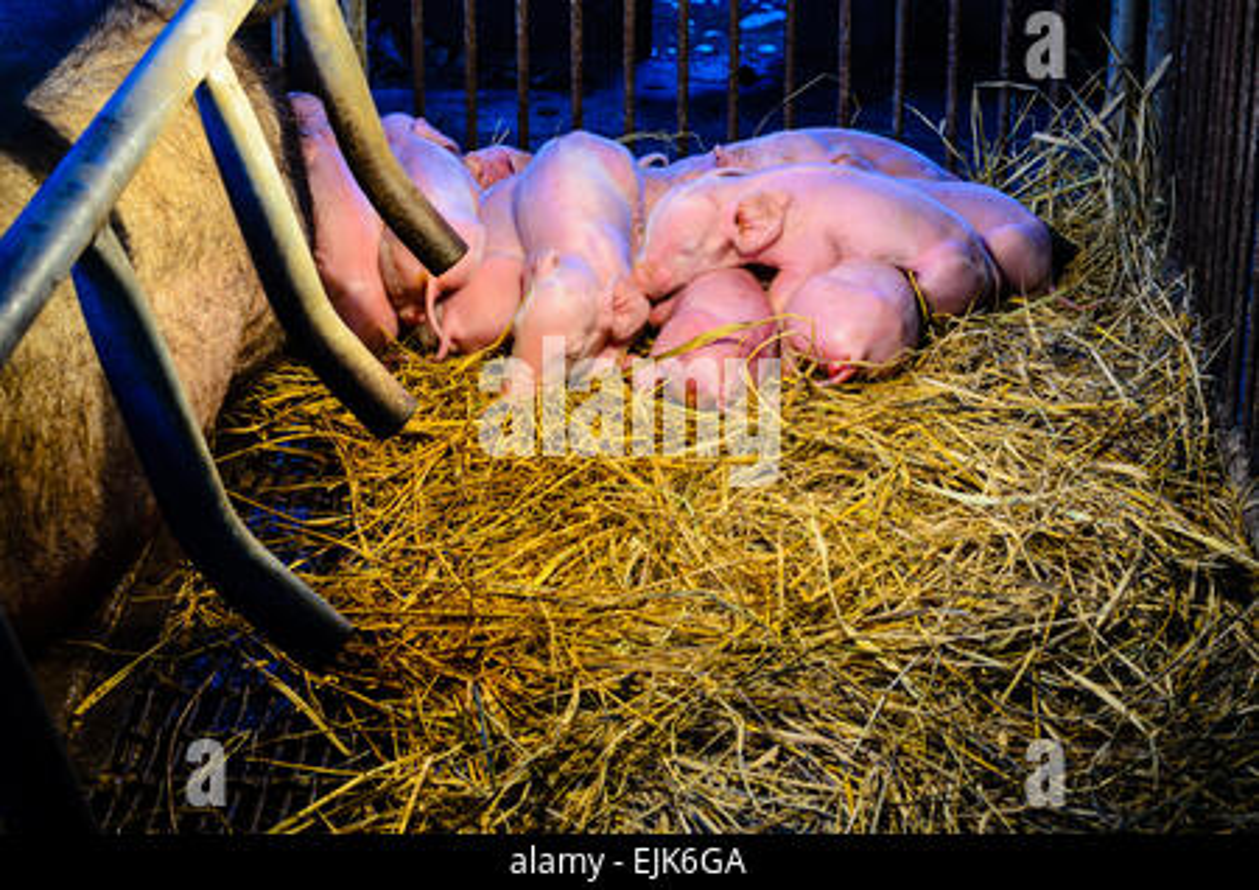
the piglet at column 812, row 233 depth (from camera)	1.6 m.
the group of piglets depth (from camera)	1.6 m.
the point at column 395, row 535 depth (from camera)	1.4 m.
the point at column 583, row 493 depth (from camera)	1.4 m.
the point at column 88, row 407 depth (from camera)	1.3 m.
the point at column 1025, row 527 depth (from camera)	1.4 m.
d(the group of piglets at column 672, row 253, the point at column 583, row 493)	0.3 m.
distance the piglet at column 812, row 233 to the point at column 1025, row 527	0.4 m.
